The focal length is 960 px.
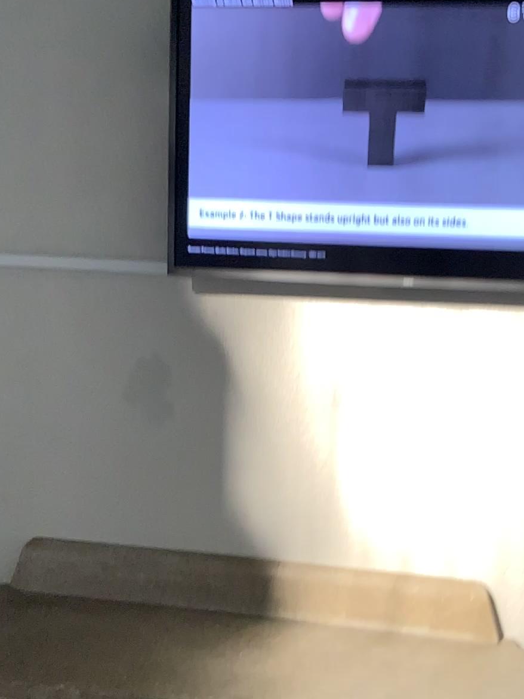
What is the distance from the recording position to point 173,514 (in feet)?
8.89

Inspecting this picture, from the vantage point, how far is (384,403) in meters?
2.54

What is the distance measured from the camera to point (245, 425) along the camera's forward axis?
2627mm

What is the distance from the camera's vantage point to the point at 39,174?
2648 mm

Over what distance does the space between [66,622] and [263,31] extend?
1606mm

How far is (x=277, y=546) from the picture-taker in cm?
266

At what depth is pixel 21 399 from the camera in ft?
9.01

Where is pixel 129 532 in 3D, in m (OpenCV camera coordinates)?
(-0.38, 0.53, 2.74)

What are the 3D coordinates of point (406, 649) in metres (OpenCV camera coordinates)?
(0.37, 0.77, 2.42)

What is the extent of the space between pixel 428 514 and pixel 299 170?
97 cm

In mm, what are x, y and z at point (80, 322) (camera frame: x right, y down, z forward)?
(-506, -74, 2682)

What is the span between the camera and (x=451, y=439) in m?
2.52

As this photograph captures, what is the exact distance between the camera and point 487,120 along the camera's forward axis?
90.9 inches

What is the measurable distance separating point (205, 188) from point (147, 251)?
0.26 m

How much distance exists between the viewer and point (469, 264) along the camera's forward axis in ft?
7.72

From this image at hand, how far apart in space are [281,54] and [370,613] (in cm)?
147
